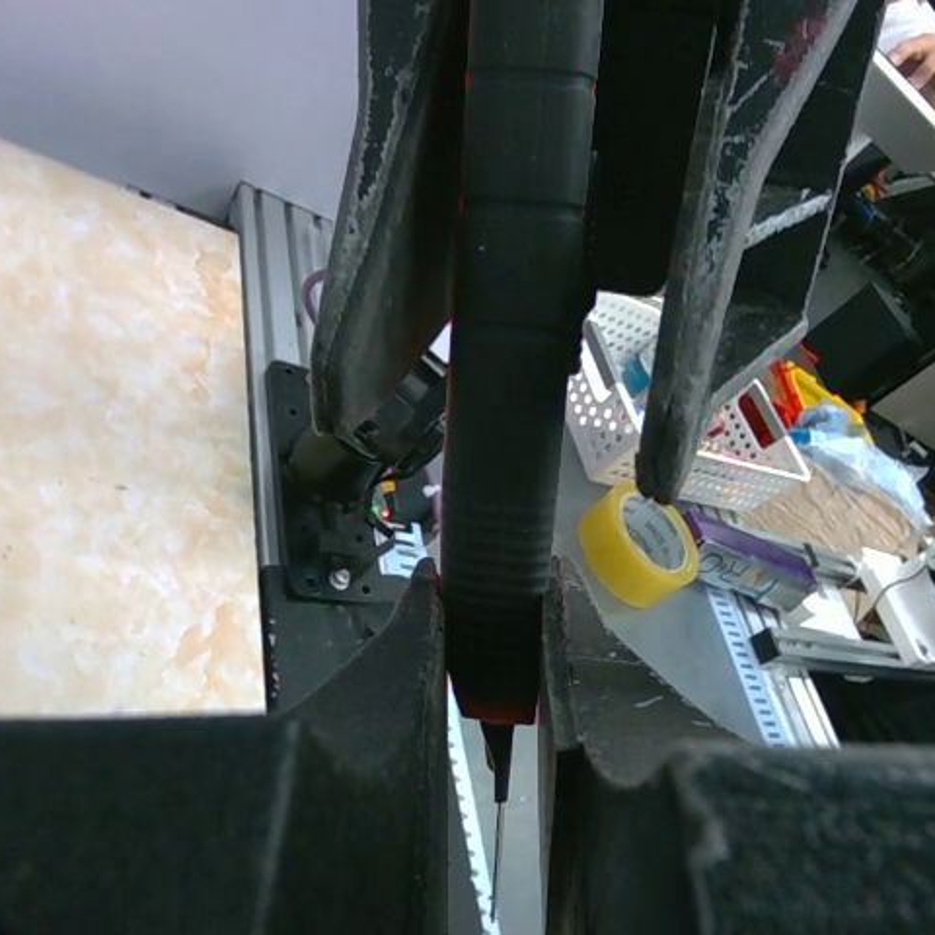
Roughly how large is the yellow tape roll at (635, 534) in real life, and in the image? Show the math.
True span ≈ 10.1 cm
Opposite edges: (605, 495), (670, 593)
Apparent span = √((670 − 605)² + (593 − 495)²) = 118 px
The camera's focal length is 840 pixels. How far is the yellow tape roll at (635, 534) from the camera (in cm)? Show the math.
Depth = focal length × true span / apparent span = 840 × 10.1 / 118 = 71.9 cm
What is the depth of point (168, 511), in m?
0.514
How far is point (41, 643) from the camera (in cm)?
42.2
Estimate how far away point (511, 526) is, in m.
0.119
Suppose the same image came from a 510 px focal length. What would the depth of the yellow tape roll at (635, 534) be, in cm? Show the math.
Depth = focal length × true span / apparent span = 510 × 10.1 / 118 = 43.7 cm
